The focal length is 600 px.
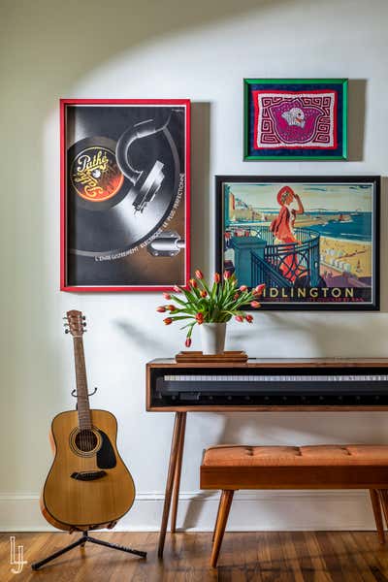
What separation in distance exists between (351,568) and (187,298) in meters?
1.33

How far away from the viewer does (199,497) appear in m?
2.96

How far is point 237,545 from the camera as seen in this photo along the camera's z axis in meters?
2.73

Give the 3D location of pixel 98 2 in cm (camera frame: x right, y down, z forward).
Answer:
(-48, -144, 302)

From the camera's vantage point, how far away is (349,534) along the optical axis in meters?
2.88

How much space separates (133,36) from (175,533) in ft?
8.01

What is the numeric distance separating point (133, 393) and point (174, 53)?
170cm

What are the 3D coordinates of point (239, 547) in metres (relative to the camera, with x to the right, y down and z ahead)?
(0.20, 1.15, 2.71)

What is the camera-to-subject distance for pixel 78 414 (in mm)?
2658

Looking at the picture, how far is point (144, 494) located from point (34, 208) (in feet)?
4.99

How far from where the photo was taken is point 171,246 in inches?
118

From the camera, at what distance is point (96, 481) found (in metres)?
2.54

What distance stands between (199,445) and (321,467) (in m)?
0.75

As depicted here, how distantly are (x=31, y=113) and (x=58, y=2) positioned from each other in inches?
22.4

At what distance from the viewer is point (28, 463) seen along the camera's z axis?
2.99m

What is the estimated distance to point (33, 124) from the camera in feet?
9.90

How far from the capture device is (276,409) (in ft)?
8.37

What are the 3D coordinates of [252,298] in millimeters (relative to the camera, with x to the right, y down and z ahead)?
(271, 34, 2789)
